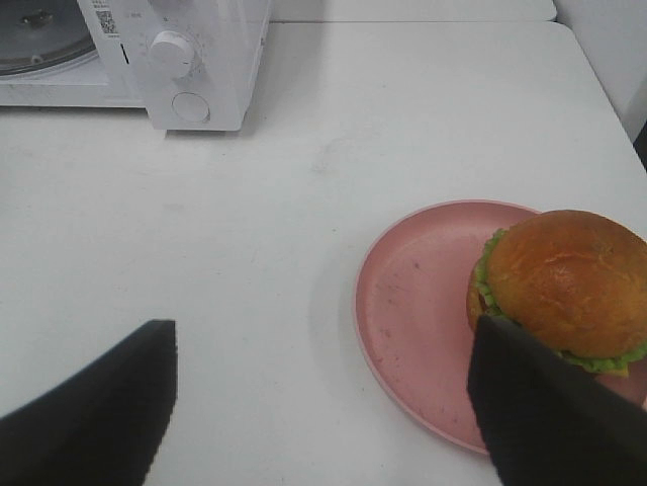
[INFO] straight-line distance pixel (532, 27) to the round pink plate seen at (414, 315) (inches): 18.4
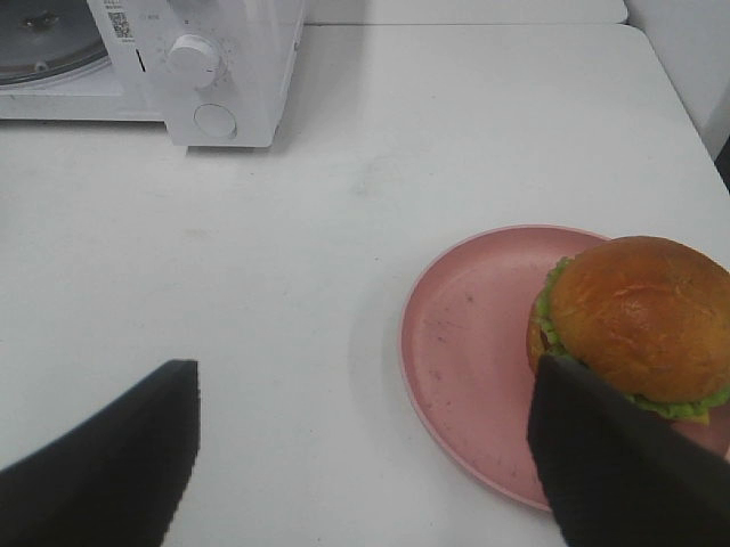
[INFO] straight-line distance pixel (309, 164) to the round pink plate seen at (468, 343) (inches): 9.2
